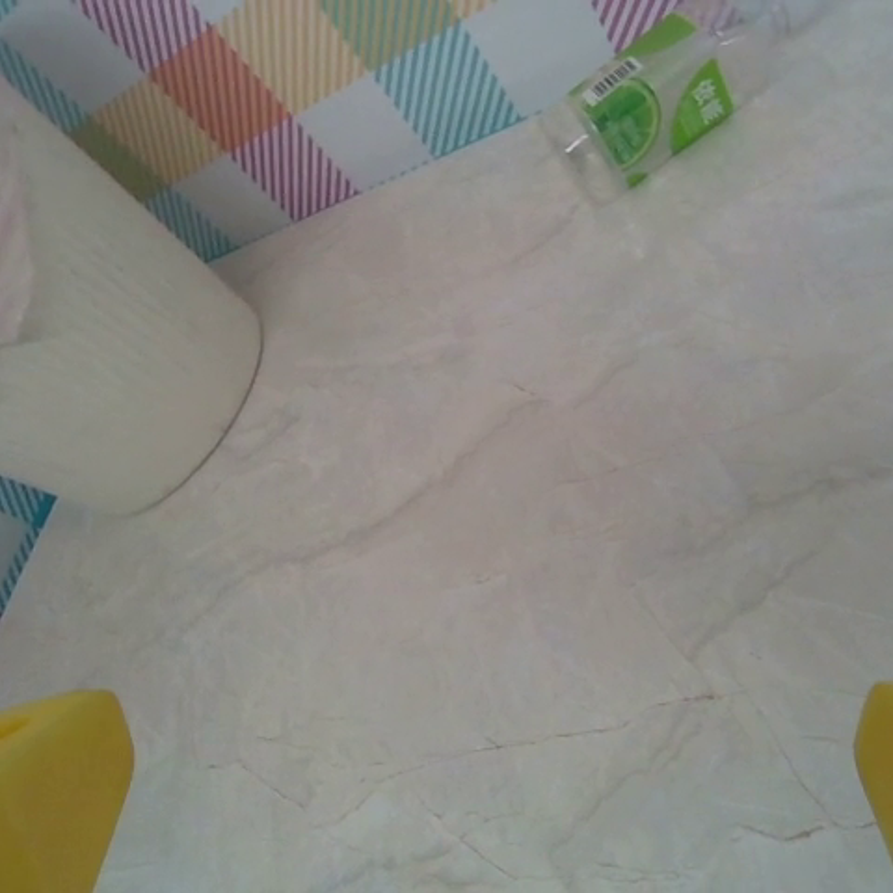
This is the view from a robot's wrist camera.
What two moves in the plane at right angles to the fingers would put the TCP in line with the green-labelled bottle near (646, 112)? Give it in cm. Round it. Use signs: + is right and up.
+9, +6
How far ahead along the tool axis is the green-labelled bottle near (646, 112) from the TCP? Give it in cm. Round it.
38
